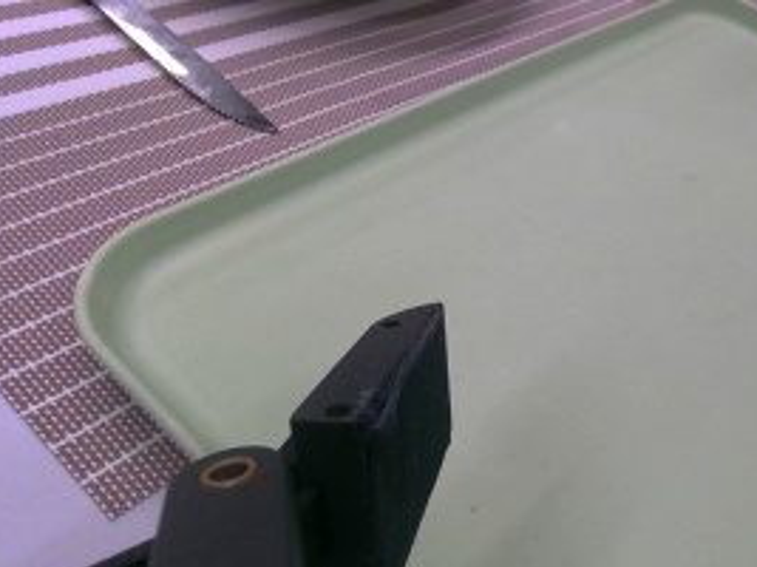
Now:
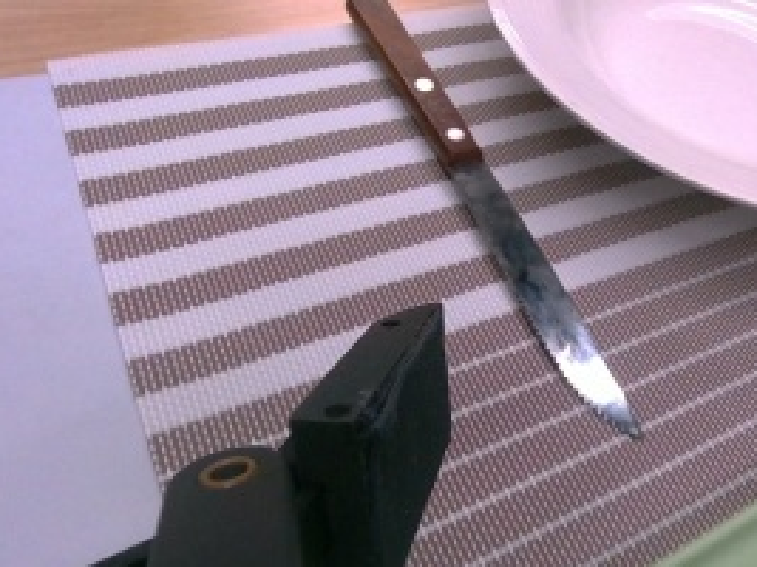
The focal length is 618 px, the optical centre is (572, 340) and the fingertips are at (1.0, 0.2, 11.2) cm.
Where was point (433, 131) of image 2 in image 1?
out of view
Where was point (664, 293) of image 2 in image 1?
[292, 58]
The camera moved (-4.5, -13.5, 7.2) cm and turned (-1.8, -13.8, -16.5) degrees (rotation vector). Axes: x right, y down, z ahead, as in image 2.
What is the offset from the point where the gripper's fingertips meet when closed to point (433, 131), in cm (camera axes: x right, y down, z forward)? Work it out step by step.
In image 1: out of view, so can't triangulate
Depth ~ 21.1 cm
Right of the camera = (x - centre x) * depth / focal length = (433 - 572) * 21.1 / 618 = -4.7 cm
Down from the camera = (y - centre y) * depth / focal length = (131 - 340) * 21.1 / 618 = -7.1 cm
From the fingertips = (right, down, depth) - fingertips = (-4.7, -7.1, 21.1) - (1.0, 0.2, 11.2) = (-5.7, -7.3, 9.9) cm
Would the fingertips close on that exact spot? no
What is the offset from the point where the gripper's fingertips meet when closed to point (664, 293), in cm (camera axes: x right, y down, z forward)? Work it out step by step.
In image 1: (292, 58)
Lens distortion: small
Corrected for the turn = (292, 58) rotated by (1.8, 13.8, 16.5) degrees = (539, 7)
Disparity in y = 7 - 293 = -286 px
Pixels from centre = 7 - 340 = -333 px
Depth = (focal length * move down - pixels from centre * move ahead) / disparity = (618 * (-13.5) - (-333) * 7.2) / (-286) = (-8343 - (-2397.6)) / (-286) = -5945.4 / (-286) = 20.8 cm
Right of the camera = (x - centre x) * depth / focal length = (664 - 572) * 20.8 / 618 = 3.1 cm
Down from the camera = (y - centre y) * depth / focal length = (293 - 340) * 20.8 / 618 = -1.6 cm
From the fingertips = (right, down, depth) - fingertips = (3.1, -1.6, 20.8) - (1.0, 0.2, 11.2) = (2.1, -1.8, 9.6) cm
Would the fingertips close on that exact spot? no
